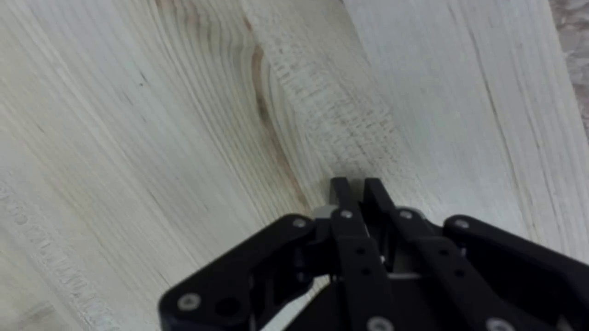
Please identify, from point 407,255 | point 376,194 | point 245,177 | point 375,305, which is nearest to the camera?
point 375,305

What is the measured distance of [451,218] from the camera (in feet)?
0.41

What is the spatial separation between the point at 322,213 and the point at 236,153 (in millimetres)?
57

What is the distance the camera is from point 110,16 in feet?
0.50

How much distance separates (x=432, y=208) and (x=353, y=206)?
0.07 metres

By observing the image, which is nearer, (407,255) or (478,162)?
(407,255)

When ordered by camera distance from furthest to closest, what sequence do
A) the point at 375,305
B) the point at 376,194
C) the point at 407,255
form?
the point at 376,194 → the point at 407,255 → the point at 375,305

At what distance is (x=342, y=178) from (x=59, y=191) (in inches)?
5.67

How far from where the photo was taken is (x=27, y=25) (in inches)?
6.03

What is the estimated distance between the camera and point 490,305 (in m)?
0.07

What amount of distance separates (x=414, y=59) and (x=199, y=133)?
10.9 cm

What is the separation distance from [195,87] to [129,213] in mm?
75

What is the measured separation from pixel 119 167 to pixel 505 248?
17.0 cm

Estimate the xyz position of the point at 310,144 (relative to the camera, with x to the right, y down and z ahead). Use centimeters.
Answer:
(0.7, -1.1, 16.9)

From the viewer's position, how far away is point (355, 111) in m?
0.17

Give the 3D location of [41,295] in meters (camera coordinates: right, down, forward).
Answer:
(-0.141, 0.072, 0.187)

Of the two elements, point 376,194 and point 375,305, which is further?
point 376,194

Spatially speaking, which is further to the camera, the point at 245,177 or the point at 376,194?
the point at 245,177

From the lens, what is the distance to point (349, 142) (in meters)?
0.17

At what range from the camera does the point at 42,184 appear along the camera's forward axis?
17.1 cm

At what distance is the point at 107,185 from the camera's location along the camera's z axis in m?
0.17

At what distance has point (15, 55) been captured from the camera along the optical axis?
0.16 meters

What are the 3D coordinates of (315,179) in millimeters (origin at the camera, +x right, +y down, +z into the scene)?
(10, 6, 173)
